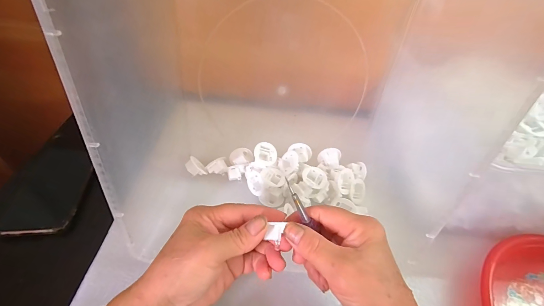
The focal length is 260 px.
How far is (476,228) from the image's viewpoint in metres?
0.32

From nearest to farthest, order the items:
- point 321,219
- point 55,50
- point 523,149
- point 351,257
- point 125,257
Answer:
point 55,50 → point 351,257 → point 321,219 → point 125,257 → point 523,149

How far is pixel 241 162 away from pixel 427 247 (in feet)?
0.83

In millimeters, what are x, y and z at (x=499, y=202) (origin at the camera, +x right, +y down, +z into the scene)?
(253, 55, 297)

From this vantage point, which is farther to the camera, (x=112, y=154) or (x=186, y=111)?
(x=186, y=111)

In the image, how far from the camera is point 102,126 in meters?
0.19

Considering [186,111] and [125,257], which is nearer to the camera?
[125,257]

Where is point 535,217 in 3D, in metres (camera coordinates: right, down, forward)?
(0.295, 0.073, 0.299)

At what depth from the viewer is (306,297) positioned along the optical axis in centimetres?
26.7

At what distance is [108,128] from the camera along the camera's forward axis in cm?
19.8

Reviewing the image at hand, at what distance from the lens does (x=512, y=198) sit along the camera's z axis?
29.1cm

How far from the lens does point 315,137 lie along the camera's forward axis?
0.35 meters

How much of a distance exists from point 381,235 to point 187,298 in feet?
0.51

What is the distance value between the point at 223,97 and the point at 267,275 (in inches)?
8.18

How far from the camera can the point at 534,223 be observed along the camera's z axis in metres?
0.31

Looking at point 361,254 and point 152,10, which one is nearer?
point 361,254

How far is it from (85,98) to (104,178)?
6.6 cm

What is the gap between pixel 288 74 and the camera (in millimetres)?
304

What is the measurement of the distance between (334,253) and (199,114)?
0.755 feet

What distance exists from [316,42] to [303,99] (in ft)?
0.22

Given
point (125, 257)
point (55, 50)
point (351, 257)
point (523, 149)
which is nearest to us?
point (55, 50)

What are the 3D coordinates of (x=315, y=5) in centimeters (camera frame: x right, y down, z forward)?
(4.3, -14.6, 26.1)

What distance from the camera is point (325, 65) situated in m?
0.30
